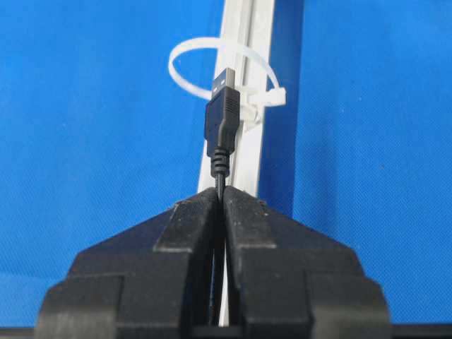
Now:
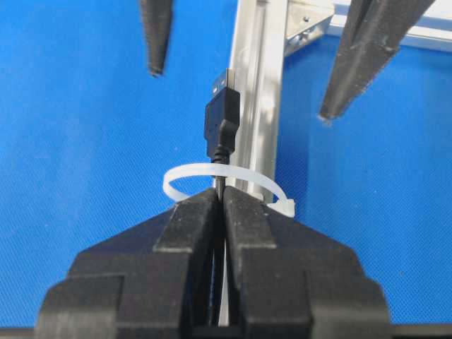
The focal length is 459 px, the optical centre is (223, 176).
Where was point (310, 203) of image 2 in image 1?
[301, 107]
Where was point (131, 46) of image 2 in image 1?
out of view
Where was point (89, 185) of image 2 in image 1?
[104, 92]
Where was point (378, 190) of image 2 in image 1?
[363, 97]
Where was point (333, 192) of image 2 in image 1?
[322, 99]
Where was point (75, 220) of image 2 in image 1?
[93, 121]
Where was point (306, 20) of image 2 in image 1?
out of view
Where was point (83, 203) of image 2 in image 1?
[99, 106]
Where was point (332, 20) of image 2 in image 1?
out of view
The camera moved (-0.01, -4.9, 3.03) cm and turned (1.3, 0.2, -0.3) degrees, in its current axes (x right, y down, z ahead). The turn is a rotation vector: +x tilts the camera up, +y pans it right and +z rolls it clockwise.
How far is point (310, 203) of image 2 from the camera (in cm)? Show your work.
Match in image 1: (301, 107)
Lens distortion: small
With the camera's turn undone = (301, 107) rotated by (-1.3, -0.2, 0.3) degrees = (299, 118)
Shift in y = 118 - 203 = -85 px
Pixels from centre = 118 - 176 = -58 px
Depth = (focal length * move down - pixels from centre * move ahead) / shift = (459 * (-4.9) - (-58) * 3.03) / (-85) = (-2249.1 - (-175.74)) / (-85) = -2073.36 / (-85) = 24.4 cm
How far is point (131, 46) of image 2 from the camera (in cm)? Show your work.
Match in image 1: out of view, so can't triangulate
Estimated depth: about 28.9 cm
